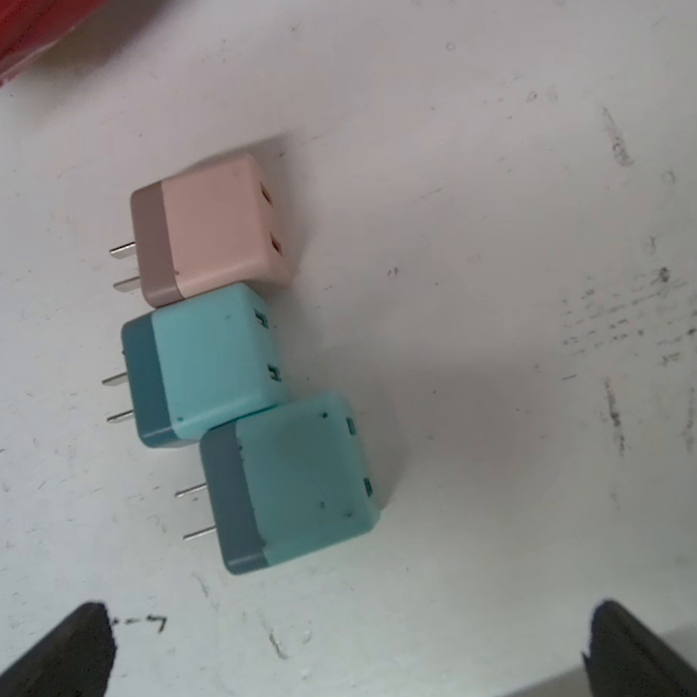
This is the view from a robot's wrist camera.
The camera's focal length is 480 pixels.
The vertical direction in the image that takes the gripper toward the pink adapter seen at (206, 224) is up.
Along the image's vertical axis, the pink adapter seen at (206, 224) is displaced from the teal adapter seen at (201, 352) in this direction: up.
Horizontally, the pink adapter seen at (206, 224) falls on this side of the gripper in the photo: left
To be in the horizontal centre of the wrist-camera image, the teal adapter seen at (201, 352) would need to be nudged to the right.
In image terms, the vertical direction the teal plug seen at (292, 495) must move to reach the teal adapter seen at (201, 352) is up.
